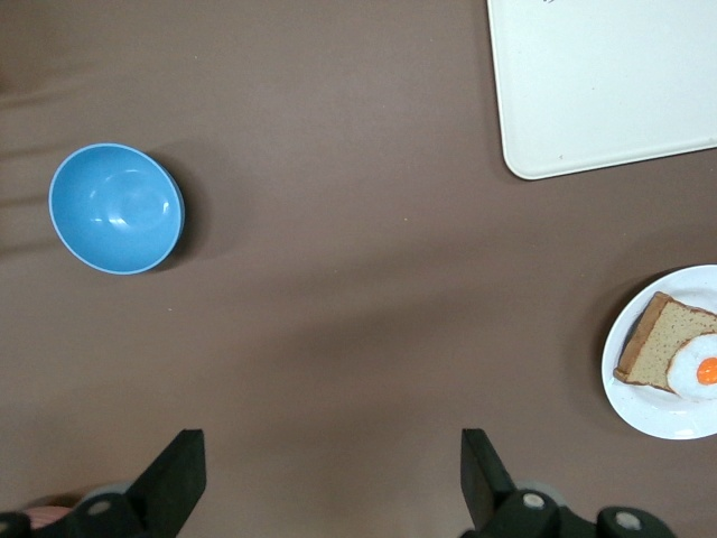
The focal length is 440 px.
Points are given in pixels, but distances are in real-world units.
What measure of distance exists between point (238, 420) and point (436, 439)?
257 mm

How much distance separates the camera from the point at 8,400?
0.55m

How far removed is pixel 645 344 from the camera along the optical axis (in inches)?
19.44

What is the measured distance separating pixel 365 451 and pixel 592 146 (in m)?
0.46

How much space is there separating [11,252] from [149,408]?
0.805 feet

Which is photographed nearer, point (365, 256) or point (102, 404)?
point (365, 256)

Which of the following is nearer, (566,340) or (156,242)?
(156,242)

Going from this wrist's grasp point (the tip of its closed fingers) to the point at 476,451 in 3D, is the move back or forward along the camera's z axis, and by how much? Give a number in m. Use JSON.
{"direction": "back", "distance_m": 0.033}

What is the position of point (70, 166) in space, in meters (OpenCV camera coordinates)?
(-0.295, -0.109, 0.434)

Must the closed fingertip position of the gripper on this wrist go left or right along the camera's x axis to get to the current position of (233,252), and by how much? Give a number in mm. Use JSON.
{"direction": "left", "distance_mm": 140}

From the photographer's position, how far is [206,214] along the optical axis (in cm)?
49.7

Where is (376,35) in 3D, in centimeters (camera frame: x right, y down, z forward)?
(1.6, -25.3, 45.7)

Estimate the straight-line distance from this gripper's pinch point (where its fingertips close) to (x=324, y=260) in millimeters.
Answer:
355

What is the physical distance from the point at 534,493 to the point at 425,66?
45.4 centimetres

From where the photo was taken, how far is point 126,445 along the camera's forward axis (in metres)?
0.56

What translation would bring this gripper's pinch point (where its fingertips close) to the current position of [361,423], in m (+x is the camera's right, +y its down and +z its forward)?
(0.009, 0.129, 0.392)

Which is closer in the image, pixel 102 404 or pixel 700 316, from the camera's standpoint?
pixel 700 316

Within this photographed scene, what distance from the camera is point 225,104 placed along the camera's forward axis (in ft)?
1.54

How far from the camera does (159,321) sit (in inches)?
20.63

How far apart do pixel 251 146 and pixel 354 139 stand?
0.376 ft

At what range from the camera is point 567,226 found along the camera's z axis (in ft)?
1.65

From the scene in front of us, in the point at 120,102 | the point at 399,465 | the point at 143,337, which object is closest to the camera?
the point at 120,102

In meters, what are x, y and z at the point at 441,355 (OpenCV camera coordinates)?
(0.099, 0.101, 0.537)

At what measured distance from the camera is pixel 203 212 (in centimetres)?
49.6

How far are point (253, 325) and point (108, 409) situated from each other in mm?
224

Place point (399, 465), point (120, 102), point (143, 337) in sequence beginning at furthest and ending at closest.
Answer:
point (399, 465)
point (143, 337)
point (120, 102)

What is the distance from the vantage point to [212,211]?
1.627 feet
